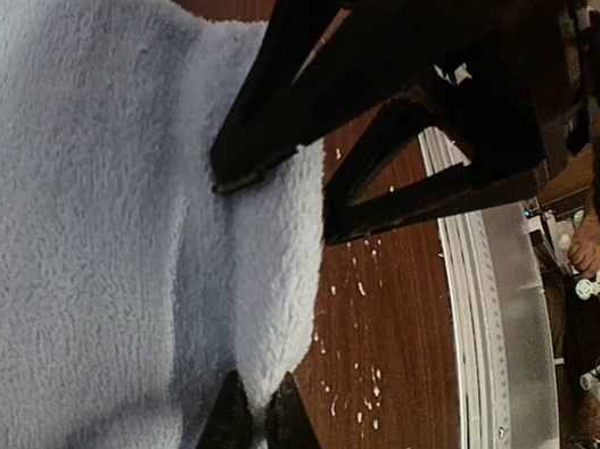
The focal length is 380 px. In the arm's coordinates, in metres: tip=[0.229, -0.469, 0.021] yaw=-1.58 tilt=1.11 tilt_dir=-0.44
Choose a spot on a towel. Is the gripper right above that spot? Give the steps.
Towel: at (74, 290)
Spot straight below the gripper: (244, 389)
Offset right in the picture ≈ -0.050 m
Offset up in the picture ≈ 0.019 m
Picture right, in the arm's axes = (cos(yaw), sin(yaw)) = (cos(-1.58), sin(-1.58)) = (-0.009, -1.000)
Picture up, in the arm's axes = (-sin(yaw), cos(yaw)) = (1.000, -0.009)
Move = offset right × picture right + offset up × picture up = -0.050 × (-0.009, -1.000) + 0.019 × (1.000, -0.009) = (0.019, 0.050) m
New position = tip + move = (0.229, -0.469) + (0.019, 0.050) = (0.248, -0.419) m
Distance to move = √(0.019² + 0.050²) = 0.053 m
Lined up (within 0.02 m)? 0.053 ≥ 0.02, so no
